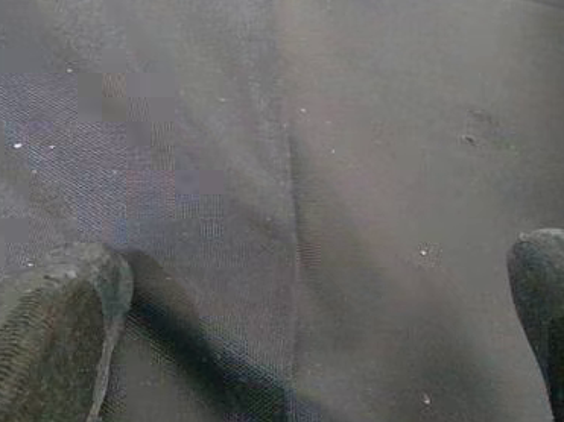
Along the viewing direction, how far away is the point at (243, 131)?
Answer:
13.2 cm
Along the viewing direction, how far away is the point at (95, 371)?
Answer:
8.5 cm
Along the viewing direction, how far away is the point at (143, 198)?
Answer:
11.9 cm
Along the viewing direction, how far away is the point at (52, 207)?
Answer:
11.5 cm
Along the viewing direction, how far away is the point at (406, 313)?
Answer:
12.2 cm
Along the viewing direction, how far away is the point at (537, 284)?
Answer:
8.9 cm
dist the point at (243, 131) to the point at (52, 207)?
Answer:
4.2 cm
